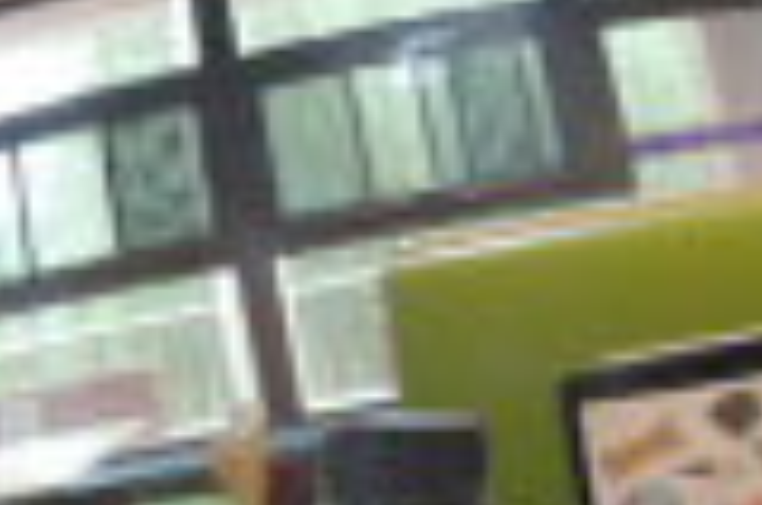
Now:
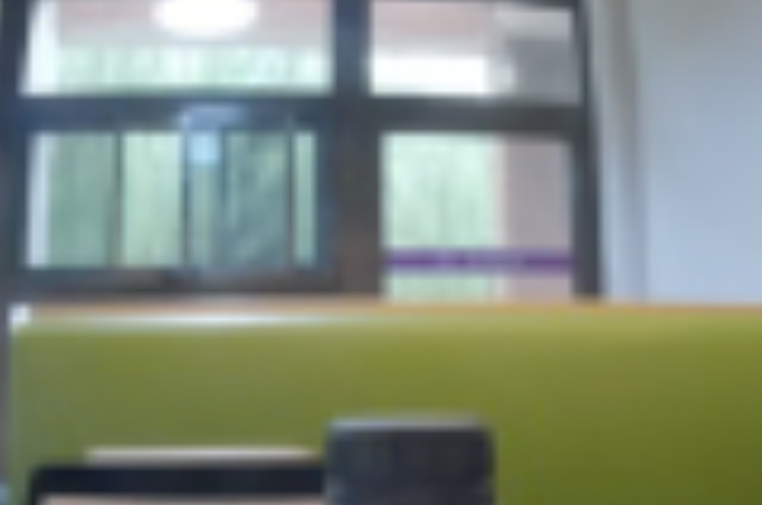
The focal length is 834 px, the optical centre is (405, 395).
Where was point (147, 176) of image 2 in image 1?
[383, 108]
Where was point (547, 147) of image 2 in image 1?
[751, 17]
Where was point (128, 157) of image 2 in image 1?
[360, 93]
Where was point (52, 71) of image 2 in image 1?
[249, 29]
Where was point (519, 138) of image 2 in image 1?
[716, 12]
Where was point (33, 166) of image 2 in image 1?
[267, 120]
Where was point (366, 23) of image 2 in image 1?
out of view
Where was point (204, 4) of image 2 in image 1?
out of view
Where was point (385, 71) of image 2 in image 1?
out of view
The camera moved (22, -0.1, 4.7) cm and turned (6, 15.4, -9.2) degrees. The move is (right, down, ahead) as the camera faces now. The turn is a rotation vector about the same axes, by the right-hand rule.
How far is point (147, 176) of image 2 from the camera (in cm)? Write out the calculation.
In image 1: (383, 108)
Lens distortion: too large to triangulate
Depth by eye ≈ 293.0 cm
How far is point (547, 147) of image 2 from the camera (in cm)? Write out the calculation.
In image 1: (751, 17)
Lens distortion: too large to triangulate
Depth by eye ≈ 354.8 cm
